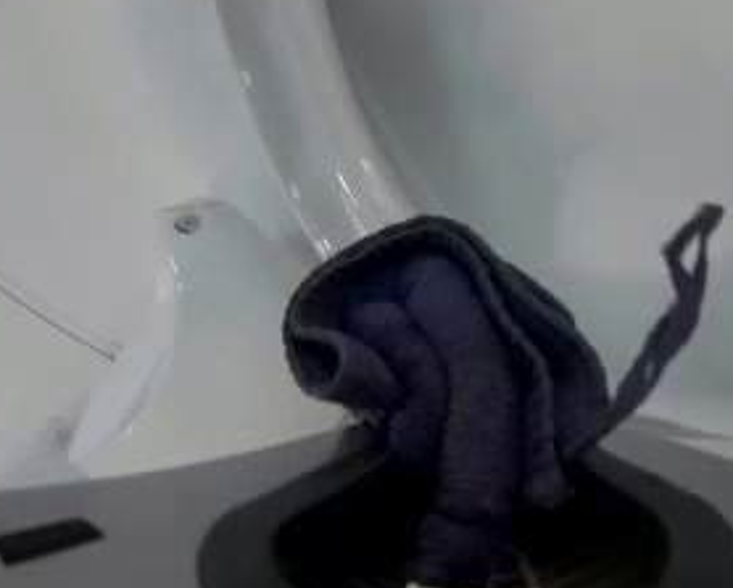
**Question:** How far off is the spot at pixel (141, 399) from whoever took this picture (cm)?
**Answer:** The camera is 74.1 centimeters from the spot at pixel (141, 399).

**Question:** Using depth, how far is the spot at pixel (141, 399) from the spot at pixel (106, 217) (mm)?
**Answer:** roughly 834 millimeters

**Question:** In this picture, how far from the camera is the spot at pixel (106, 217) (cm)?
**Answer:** Its depth is about 129.0 centimeters.

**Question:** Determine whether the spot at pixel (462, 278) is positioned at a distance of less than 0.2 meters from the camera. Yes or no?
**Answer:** yes

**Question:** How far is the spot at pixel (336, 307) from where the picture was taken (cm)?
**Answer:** 10.8 centimeters from the camera.

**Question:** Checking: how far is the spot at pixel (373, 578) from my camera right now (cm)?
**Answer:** I'd say 8.1 centimeters.

